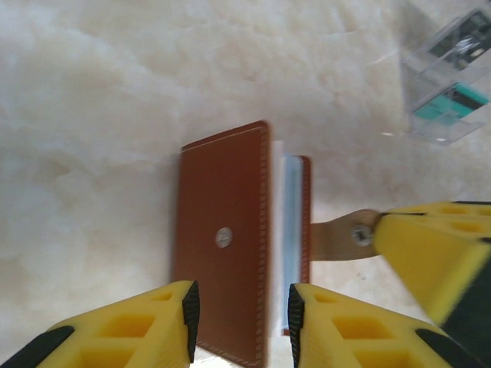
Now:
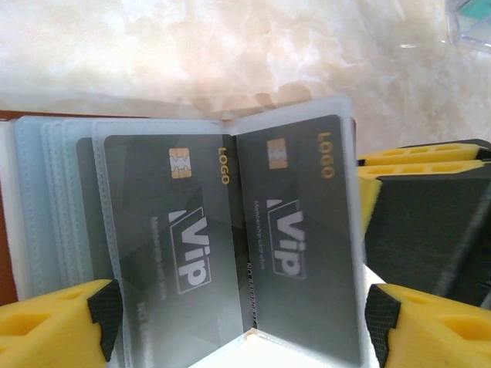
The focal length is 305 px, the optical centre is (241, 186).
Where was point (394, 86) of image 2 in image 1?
[360, 166]
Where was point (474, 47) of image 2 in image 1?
[426, 140]
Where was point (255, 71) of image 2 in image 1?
hidden
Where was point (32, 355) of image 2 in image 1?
on the gripper
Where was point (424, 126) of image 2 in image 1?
[383, 197]
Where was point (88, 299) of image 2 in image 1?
on the gripper
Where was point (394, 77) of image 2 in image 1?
[360, 159]
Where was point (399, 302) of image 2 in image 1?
on the gripper
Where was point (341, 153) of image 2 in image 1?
moved
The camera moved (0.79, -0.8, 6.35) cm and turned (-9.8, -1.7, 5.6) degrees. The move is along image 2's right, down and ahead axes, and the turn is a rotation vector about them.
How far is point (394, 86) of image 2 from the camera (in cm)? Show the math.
Same point in image 1: (360, 166)
Lens distortion: small
Without the rotation = (360, 166) rotated by (9.8, 1.7, -5.6) degrees = (369, 99)
Disparity in x = 369 − 394 = -25 px
Pixels from centre = 369 − 241 = 128 px
Depth = (focal length × move right − pixels from centre × move ahead) ÷ disparity = (305 × 0.79 − 128 × 6.35) ÷ (-25) = (240.95 − 812.8) ÷ (-25) = -571.85 ÷ (-25) = 22.9 cm
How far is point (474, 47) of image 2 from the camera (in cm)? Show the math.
Same point in image 1: (426, 140)
Lens distortion: small
Without the rotation = (426, 140) rotated by (9.8, 1.7, -5.6) degrees = (439, 63)
Disparity in x = 439 − 474 = -35 px
Pixels from centre = 439 − 241 = 198 px
Depth = (focal length × move right − pixels from centre × move ahead) ÷ disparity = (305 × 0.79 − 198 × 6.35) ÷ (-35) = (240.95 − 1257.3) ÷ (-35) = -1016.35 ÷ (-35) = 29.0 cm
